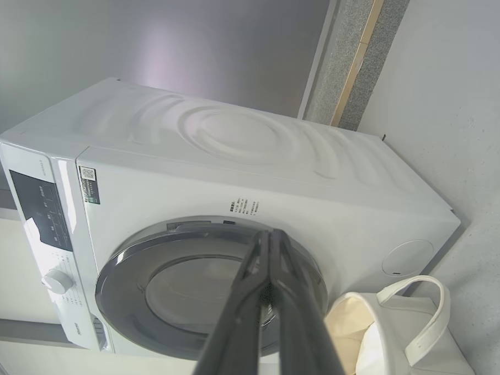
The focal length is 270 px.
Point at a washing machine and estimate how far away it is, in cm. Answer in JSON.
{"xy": [154, 171], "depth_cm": 42.7}
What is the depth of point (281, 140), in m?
0.640
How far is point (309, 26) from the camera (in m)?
1.146
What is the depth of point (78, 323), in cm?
66.2
